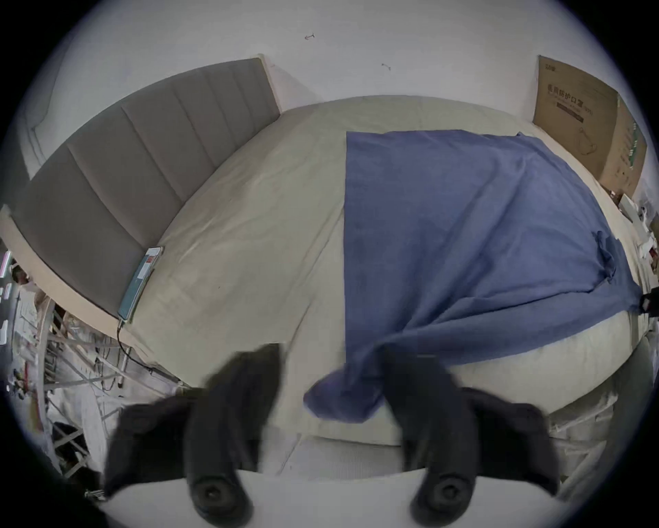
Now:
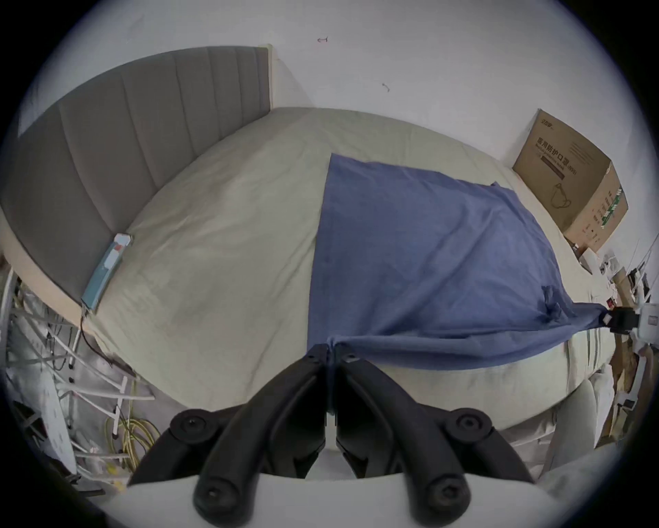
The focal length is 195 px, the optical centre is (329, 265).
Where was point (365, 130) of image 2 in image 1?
[376, 109]
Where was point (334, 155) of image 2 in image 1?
[350, 132]
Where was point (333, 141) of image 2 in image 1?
[347, 124]
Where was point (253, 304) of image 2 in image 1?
[283, 283]
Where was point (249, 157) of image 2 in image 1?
[266, 156]
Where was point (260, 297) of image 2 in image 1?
[290, 275]
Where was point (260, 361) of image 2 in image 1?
[293, 344]
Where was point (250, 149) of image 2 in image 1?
[266, 149]
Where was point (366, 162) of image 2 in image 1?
[383, 134]
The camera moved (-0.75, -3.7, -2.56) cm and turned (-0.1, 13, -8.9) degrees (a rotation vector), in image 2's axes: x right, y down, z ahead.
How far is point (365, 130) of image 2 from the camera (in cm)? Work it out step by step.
Match in image 1: (376, 109)
Lens distortion: too large to triangulate
Depth ≈ 59.1 cm
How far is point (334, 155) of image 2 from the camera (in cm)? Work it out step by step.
Match in image 1: (350, 132)
Lens distortion: too large to triangulate
Depth ≈ 42.8 cm
